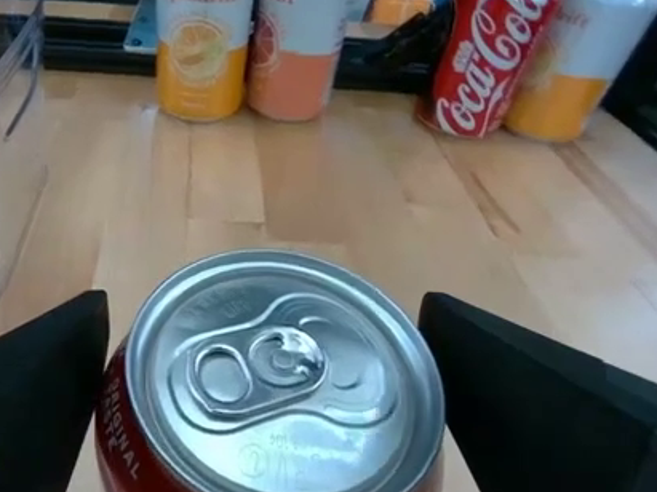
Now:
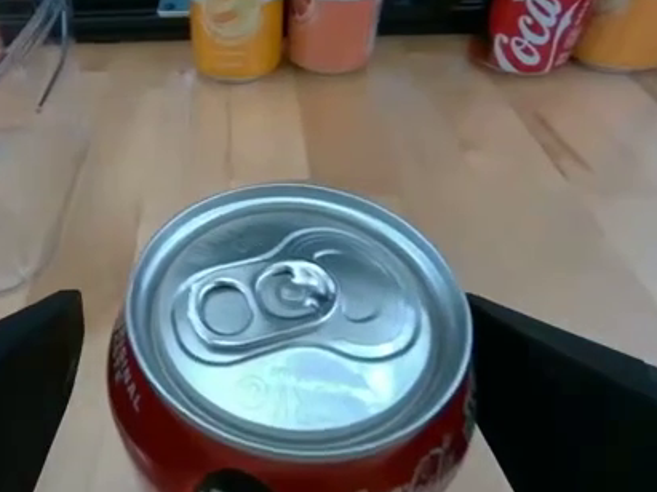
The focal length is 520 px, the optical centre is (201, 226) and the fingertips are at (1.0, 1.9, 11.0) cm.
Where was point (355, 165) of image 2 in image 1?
[308, 211]
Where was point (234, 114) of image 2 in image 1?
[194, 152]
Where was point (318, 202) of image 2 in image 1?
[302, 268]
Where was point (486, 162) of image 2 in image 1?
[428, 215]
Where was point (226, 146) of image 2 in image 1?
[186, 182]
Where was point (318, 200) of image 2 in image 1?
[302, 267]
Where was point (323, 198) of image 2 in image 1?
[306, 265]
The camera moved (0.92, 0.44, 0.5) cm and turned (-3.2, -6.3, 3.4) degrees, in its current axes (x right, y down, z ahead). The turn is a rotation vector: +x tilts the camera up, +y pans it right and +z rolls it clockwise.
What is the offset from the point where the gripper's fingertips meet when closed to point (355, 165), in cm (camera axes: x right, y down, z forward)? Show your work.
Match in image 1: (308, 211)
Lens distortion: small, but the parallax is too slight for a reliable depth
Depth ≈ 30.7 cm
Right of the camera = (x − centre x) × depth / focal length = (355 − 201) × 30.7 / 520 = 9.1 cm
Down from the camera = (y − centre y) × depth / focal length = (165 − 226) × 30.7 / 520 = -3.6 cm
Offset = (right, down, depth) − fingertips = (9.1, -3.6, 30.7) − (1.0, 1.9, 11.0) = (8.1, -5.5, 19.7) cm
Between the fingers? no
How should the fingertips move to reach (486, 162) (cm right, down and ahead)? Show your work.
Match in image 1: (428, 215)
Lens distortion: small, but the parallax is too slight for a reliable depth
Depth ≈ 30.4 cm
Right of the camera ≈ 16.9 cm
Down from the camera ≈ -3.8 cm
Offset = (right, down, depth) − fingertips = (16.9, -3.8, 30.4) − (1.0, 1.9, 11.0) = (15.9, -5.7, 19.4) cm
Between the fingers? no
